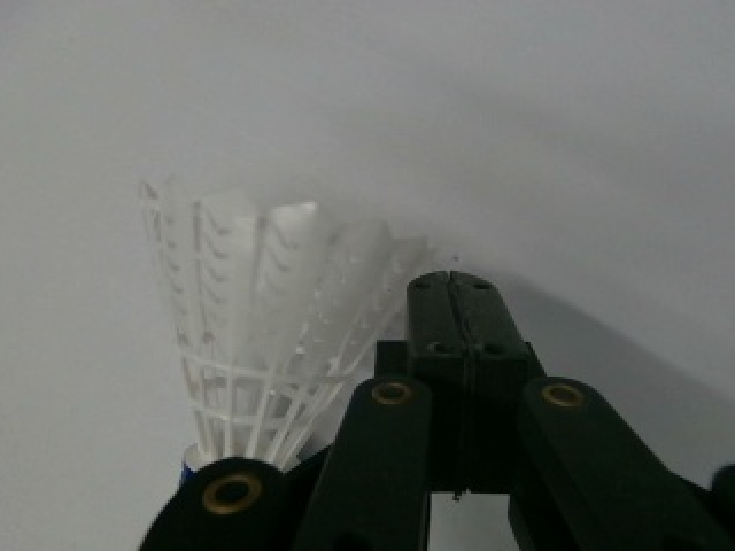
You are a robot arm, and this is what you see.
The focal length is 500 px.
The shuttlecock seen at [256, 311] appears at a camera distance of 4.8 inches.
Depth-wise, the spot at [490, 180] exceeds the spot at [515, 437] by 2.3 inches.
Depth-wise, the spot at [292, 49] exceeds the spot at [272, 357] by 2.3 inches.
